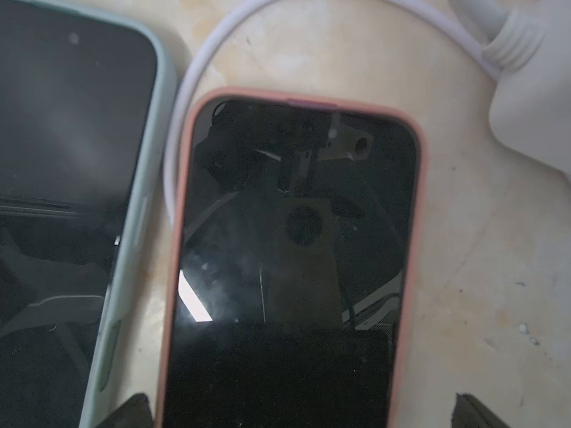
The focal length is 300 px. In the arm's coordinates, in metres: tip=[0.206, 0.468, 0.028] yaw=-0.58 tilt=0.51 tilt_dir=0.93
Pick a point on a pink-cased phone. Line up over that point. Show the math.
Pink-cased phone: at (299, 101)
Spot straight below the gripper: (306, 380)
Offset right in the picture: about -0.004 m
Offset up in the picture: about 0.088 m
Picture right, in the arm's axes = (cos(yaw), sin(yaw)) = (cos(-0.58), sin(-0.58)) = (0.836, -0.548)
Picture up, in the arm's axes = (-sin(yaw), cos(yaw)) = (0.548, 0.836)
Move = offset right * picture right + offset up * picture up = -0.004 * (0.836, -0.548) + 0.088 * (0.548, 0.836) = (0.045, 0.076) m
New position = tip + move = (0.206, 0.468) + (0.045, 0.076) = (0.251, 0.544) m
Length of the move = sqrt(0.045^2 + 0.076^2) = 0.088 m
Already lined up (within 0.02 m)? 0.088 >= 0.02, so no
